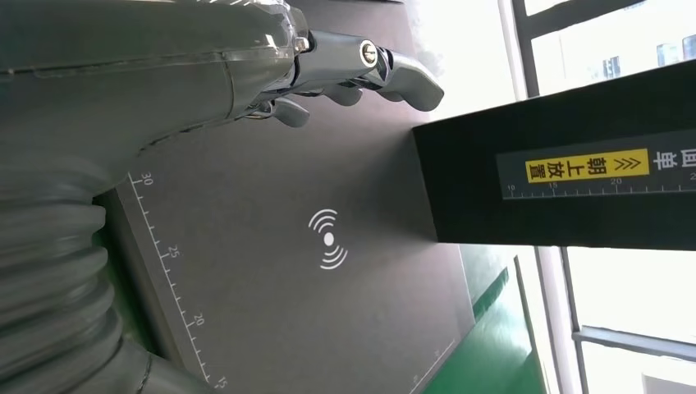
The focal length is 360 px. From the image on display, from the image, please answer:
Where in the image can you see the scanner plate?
(328, 296)

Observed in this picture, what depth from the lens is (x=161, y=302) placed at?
0.19 meters

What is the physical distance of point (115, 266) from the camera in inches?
7.43
